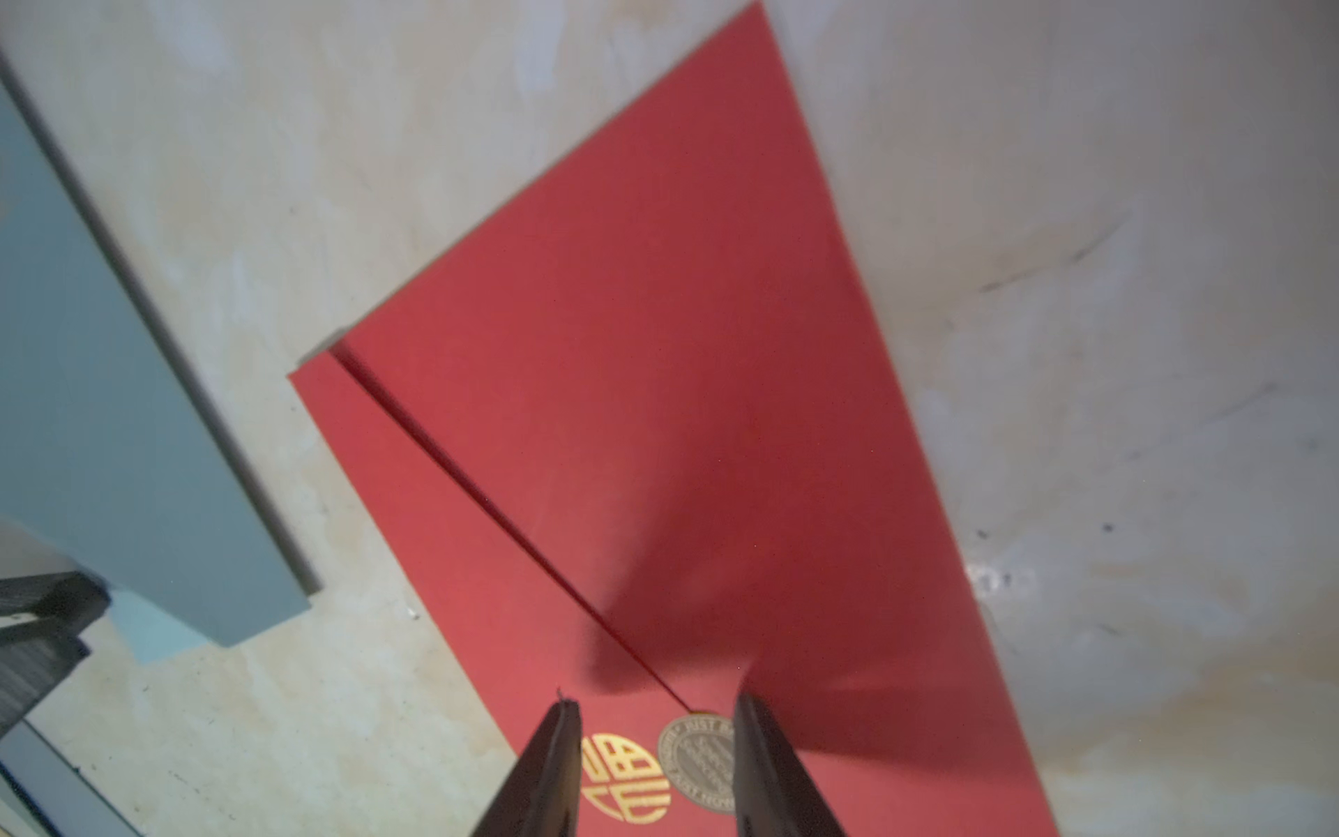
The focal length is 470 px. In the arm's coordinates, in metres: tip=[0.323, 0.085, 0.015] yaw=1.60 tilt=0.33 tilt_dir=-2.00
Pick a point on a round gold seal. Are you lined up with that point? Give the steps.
Round gold seal: at (697, 760)
Going straight down, the gripper lands at: (666, 701)
Error right in the image ≈ 0.008 m
Error up in the image ≈ -0.014 m
Image right, in the arm's axes = (cos(yaw), sin(yaw)) = (cos(1.60), sin(1.60)) = (-0.029, 1.000)
Image up, in the arm's axes = (-sin(yaw), cos(yaw)) = (-1.000, -0.029)
Move = error right × image right + error up × image up = 0.008 × (-0.029, 1.000) + (-0.014) × (-1.000, -0.029) = (0.014, 0.008) m
Target = tip + move = (0.323, 0.085) + (0.014, 0.008) = (0.337, 0.093) m
Distance to move = √(0.014² + 0.008²) = 0.016 m
Lined up (within 0.02 m)? 0.016 < 0.02, so yes
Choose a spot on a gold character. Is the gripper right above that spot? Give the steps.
Gold character: at (622, 786)
Going straight down, the gripper lands at: (666, 701)
Error right in the image ≈ -0.011 m
Error up in the image ≈ -0.028 m
Image right, in the arm's axes = (cos(yaw), sin(yaw)) = (cos(1.60), sin(1.60)) = (-0.029, 1.000)
Image up, in the arm's axes = (-sin(yaw), cos(yaw)) = (-1.000, -0.029)
Move = error right × image right + error up × image up = -0.011 × (-0.029, 1.000) + (-0.028) × (-1.000, -0.029) = (0.028, -0.010) m
Target = tip + move = (0.323, 0.085) + (0.028, -0.010) = (0.351, 0.075) m
Distance to move = √(0.028² + (-0.010)²) = 0.030 m
Lined up (within 0.02 m)? 0.030 ≥ 0.02, so no
